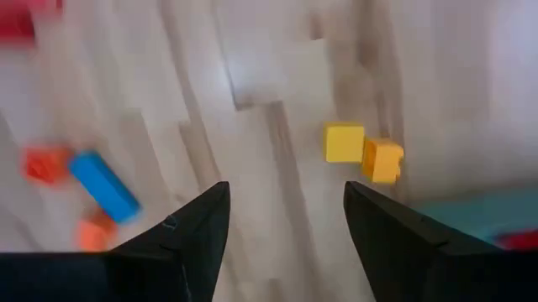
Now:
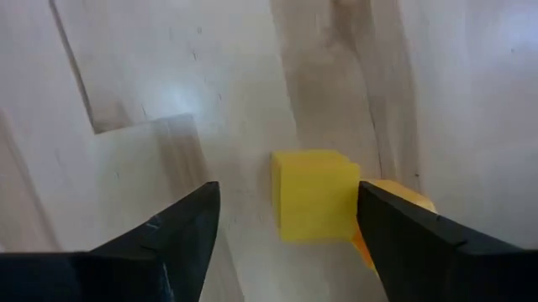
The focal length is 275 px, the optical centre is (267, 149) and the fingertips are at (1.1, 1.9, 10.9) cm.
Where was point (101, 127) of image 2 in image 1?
[239, 108]
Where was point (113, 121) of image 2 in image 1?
[245, 104]
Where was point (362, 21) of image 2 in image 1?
[374, 59]
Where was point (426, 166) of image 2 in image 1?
[407, 130]
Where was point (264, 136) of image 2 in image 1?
[319, 113]
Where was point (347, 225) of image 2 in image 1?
[359, 156]
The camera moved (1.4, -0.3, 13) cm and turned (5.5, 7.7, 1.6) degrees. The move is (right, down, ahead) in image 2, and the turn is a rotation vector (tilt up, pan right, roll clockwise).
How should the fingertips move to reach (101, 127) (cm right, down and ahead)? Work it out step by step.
Same point in image 1: (239, 108)
Lens distortion: small
Corrected for the turn = (239, 108) rotated by (-5.5, -7.7, -1.6) degrees = (201, 135)
Parallax in x = 201 - 101 = 100 px
Pixels from centre = 201 - 267 = -66 px
Depth = (focal length * move right - pixels from centre * move ahead) / parallax = (275 * 1.4 - (-66) * 13) / 100 = (385 - (-858)) / 100 = 1243 / 100 = 12.4 cm
Right of the camera = (x - centre x) * depth / focal length = (101 - 267) * 12.4 / 275 = -7.5 cm
Down from the camera = (y - centre y) * depth / focal length = (127 - 149) * 12.4 / 275 = -1.0 cm
Offset = (right, down, depth) - fingertips = (-7.5, -1.0, 12.4) - (1.1, 1.9, 10.9) = (-8.6, -2.9, 1.5) cm
Between the fingers? no
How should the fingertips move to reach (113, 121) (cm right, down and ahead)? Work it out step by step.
Same point in image 1: (245, 104)
Lens distortion: small
Corrected for the turn = (245, 104) rotated by (-5.5, -7.7, -1.6) degrees = (207, 131)
Parallax in x = 207 - 113 = 94 px
Pixels from centre = 207 - 267 = -60 px
Depth = (focal length * move right - pixels from centre * move ahead) / parallax = (275 * 1.4 - (-60) * 13) / 94 = (385 - (-780)) / 94 = 1165 / 94 = 12.4 cm
Right of the camera = (x - centre x) * depth / focal length = (113 - 267) * 12.4 / 275 = -6.9 cm
Down from the camera = (y - centre y) * depth / focal length = (121 - 149) * 12.4 / 275 = -1.3 cm
Offset = (right, down, depth) - fingertips = (-6.9, -1.3, 12.4) - (1.1, 1.9, 10.9) = (-8.0, -3.2, 1.5) cm
Between the fingers? no
